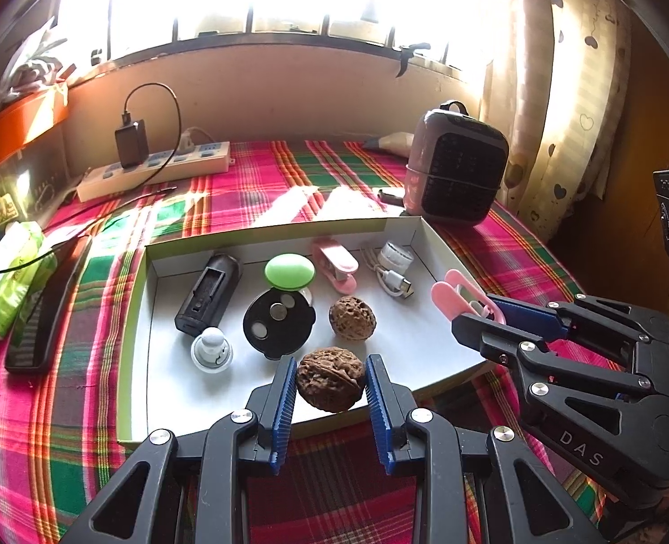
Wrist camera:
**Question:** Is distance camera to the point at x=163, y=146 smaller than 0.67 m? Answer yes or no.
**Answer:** Yes

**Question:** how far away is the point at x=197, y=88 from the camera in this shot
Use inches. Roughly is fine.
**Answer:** Approx. 15 in

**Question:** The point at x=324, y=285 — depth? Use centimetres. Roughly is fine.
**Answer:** Approx. 21 cm

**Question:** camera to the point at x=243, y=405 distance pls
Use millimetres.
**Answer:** Approx. 138 mm

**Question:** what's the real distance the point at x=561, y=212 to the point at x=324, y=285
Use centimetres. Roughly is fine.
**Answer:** Approx. 90 cm

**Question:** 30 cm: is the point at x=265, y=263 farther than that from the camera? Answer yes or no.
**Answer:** No

